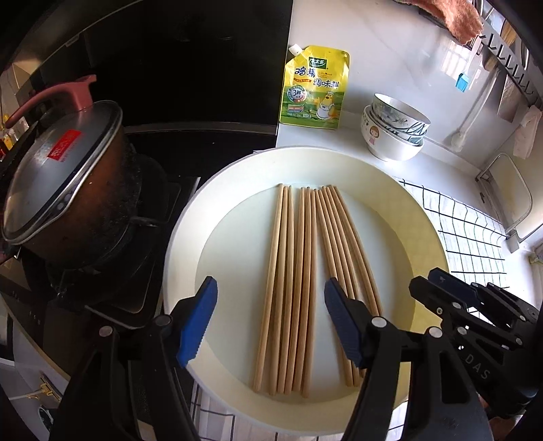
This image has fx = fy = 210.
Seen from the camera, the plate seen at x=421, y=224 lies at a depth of 20.5 centimeters.
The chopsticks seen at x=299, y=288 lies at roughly 19.8 centimeters from the camera.
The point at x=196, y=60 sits 23.9 centimeters from the camera.
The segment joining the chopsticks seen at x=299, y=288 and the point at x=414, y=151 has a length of 32.0 centimeters.
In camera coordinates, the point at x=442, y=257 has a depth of 17.5 centimeters.
